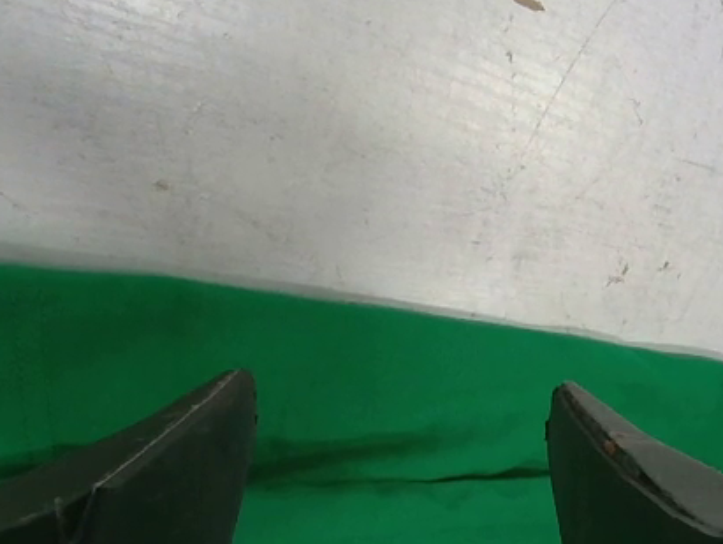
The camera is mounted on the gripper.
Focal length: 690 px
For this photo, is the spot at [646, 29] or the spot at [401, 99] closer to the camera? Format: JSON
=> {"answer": "spot at [401, 99]"}
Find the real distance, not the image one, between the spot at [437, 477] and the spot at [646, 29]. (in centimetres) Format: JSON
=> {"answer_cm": 17.5}
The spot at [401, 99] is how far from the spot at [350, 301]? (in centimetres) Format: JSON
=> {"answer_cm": 6.3}
